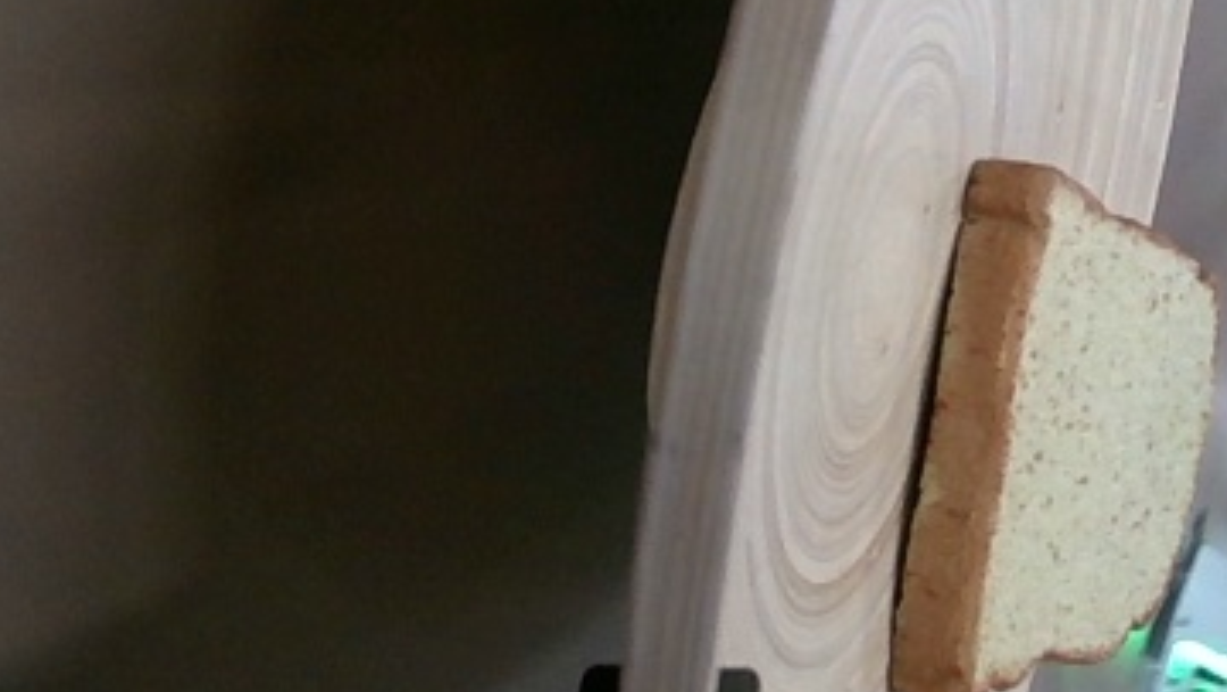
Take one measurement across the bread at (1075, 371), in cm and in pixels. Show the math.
Physical size ≈ 9.3 cm
Opposite edges: (1025, 675), (1103, 208)
Apparent size = √((1103 - 1025)² + (675 - 208)²) = 473 px
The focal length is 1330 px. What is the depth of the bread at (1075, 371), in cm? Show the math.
Depth = focal length × physical size / apparent size = 1330 × 9.3 / 473 = 26.2 cm
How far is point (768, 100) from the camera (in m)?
0.105
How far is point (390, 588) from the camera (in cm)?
19.1
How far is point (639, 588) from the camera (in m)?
0.111
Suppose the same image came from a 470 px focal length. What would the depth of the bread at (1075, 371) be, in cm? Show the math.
Depth = focal length × physical size / apparent size = 470 × 9.3 / 473 = 9.2 cm
